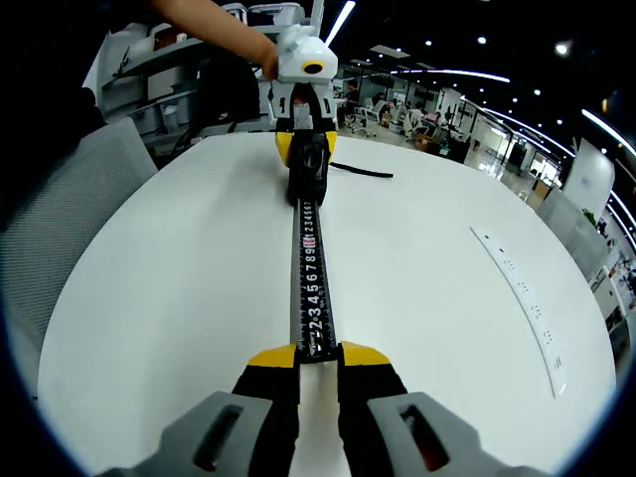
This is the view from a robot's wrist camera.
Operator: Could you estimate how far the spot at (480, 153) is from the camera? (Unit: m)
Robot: 4.008
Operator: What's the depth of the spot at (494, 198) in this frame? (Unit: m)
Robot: 0.428
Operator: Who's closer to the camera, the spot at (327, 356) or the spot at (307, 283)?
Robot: spot at (327, 356)
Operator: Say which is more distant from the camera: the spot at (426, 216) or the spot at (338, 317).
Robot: spot at (426, 216)
